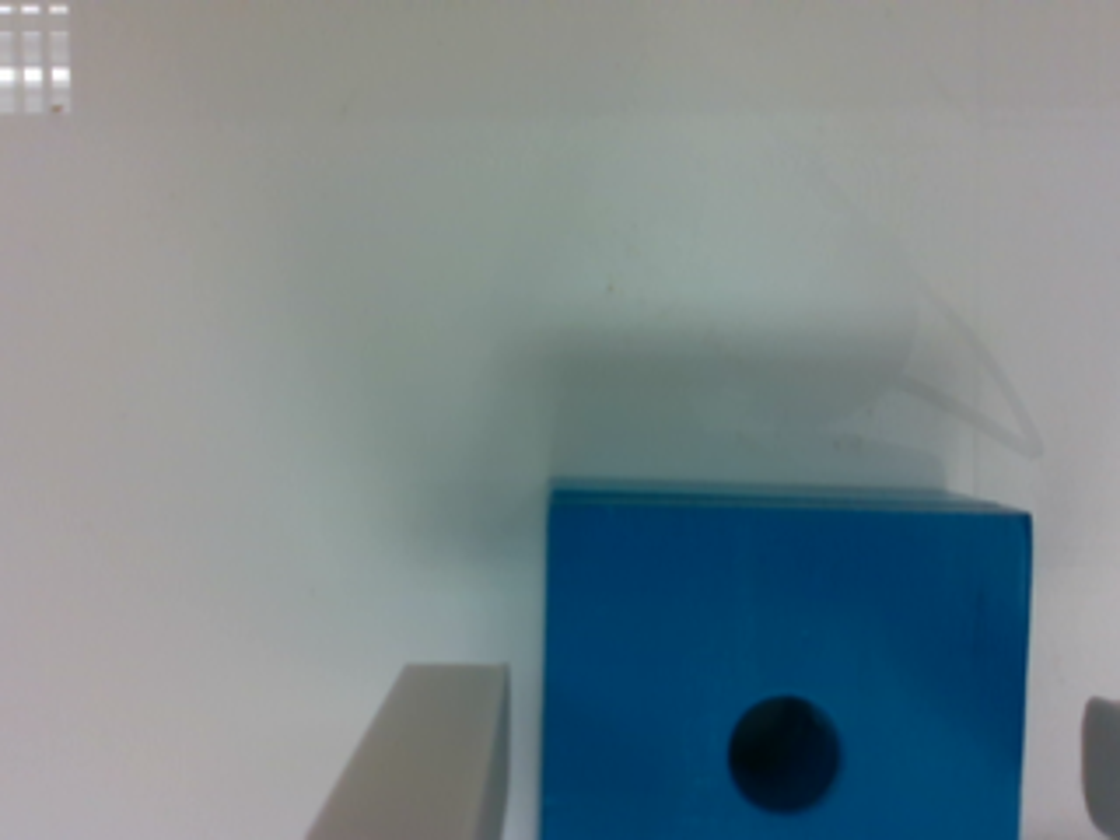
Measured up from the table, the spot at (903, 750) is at 2.8 cm.
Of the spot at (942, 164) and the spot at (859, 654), the spot at (942, 164) is lower.
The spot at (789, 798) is 2.5 cm above the table.
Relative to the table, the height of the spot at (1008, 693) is 2.8 cm.
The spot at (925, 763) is 2.8 cm above the table.
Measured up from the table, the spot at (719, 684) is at 2.7 cm.
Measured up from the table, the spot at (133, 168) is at 0.0 cm.
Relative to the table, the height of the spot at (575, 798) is 2.7 cm.
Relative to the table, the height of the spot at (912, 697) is 2.8 cm.
